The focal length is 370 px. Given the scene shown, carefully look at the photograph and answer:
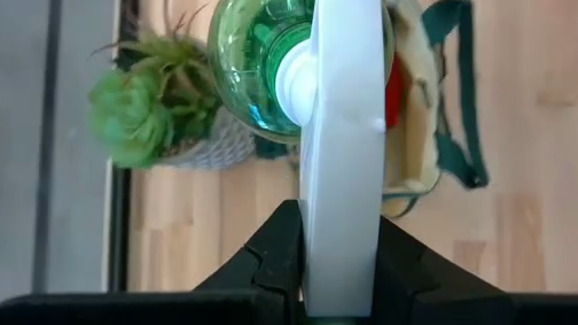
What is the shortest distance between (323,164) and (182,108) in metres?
0.28

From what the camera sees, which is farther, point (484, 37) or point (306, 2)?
point (484, 37)

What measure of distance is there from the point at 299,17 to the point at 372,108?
7.4cm

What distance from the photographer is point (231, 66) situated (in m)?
0.15

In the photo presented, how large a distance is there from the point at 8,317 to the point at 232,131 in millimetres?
336

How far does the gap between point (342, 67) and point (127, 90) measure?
0.29 meters

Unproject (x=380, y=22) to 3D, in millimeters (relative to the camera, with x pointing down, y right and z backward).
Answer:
(-31, 20, -80)

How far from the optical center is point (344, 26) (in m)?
0.08

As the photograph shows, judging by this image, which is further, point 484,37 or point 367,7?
point 484,37

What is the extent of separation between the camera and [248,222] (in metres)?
0.46

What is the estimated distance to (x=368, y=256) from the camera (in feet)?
0.25

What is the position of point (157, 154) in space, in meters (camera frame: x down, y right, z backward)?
(-0.008, -0.122, -0.346)

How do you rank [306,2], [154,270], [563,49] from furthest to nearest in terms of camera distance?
[154,270] > [563,49] > [306,2]

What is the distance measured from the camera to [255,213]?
45.6cm

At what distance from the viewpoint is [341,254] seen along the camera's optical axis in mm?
77

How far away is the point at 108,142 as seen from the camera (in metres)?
0.34

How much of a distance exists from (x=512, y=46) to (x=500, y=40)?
0.043 ft

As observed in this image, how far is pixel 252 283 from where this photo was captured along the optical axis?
6.2 centimetres

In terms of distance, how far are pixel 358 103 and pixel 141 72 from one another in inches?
11.41

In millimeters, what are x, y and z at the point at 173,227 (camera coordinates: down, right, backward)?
(85, -150, -485)

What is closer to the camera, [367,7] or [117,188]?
[367,7]

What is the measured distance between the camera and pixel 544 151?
0.37 metres

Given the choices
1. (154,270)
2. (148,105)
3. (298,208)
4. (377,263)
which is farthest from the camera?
(154,270)
